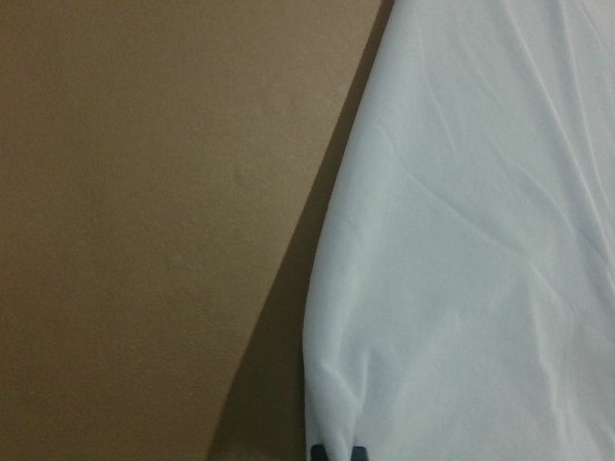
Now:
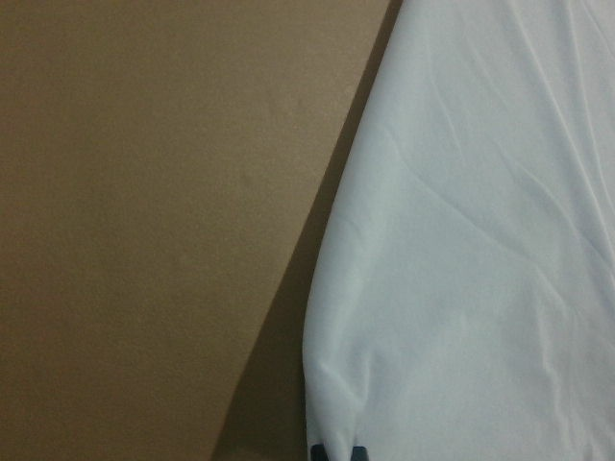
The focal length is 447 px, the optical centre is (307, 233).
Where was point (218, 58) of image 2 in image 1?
[210, 57]
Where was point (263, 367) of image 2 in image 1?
[258, 365]
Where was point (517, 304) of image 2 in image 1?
[512, 301]
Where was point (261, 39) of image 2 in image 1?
[253, 39]
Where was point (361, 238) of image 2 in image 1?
[355, 236]
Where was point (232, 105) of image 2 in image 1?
[224, 104]
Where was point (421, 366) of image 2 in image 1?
[416, 363]
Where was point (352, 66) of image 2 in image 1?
[344, 65]
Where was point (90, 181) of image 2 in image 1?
[83, 182]
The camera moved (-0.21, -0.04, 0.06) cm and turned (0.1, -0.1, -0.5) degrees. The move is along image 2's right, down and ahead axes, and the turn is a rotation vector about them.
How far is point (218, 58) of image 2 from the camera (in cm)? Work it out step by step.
Match in image 1: (210, 57)
Lens distortion: small
With the camera's turn undone = (210, 57) rotated by (-0.1, 0.1, 0.5) degrees = (212, 57)
Disparity in x = 212 - 218 = -6 px, too small to triangulate
Depth by eye ~ 16.0 cm
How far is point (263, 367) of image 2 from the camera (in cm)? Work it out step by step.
Match in image 1: (258, 365)
Lens distortion: small
With the camera's turn undone = (258, 365) rotated by (-0.1, 0.1, 0.5) degrees = (258, 365)
Disparity in x = 258 - 263 = -5 px, too small to triangulate
Depth by eye ~ 16.1 cm
